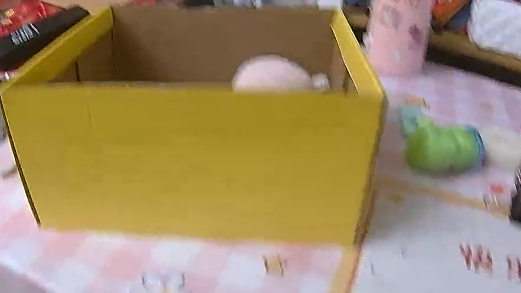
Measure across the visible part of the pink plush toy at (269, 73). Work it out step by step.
Real size ≈ 6.7 cm
Endpoints: (235, 73), (308, 73)
Apparent size = 308 − 235 = 73 px
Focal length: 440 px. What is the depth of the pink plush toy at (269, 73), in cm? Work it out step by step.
Distance = focal length × real size ÷ apparent size = 440 × 6.7 ÷ 73 = 40.4 cm
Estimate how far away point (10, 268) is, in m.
0.285
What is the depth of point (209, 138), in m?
0.258
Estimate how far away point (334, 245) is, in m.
0.314
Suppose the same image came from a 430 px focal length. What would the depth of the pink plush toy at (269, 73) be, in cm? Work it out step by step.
Distance = focal length × real size ÷ apparent size = 430 × 6.7 ÷ 73 = 39.5 cm
